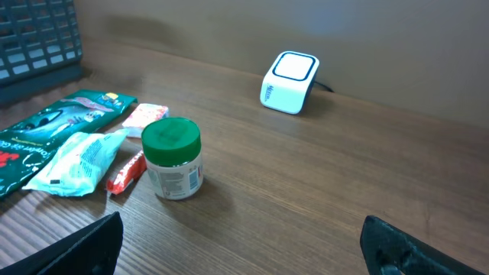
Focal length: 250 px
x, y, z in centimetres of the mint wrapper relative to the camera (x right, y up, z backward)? (-27.3, 4.3, -42.7)
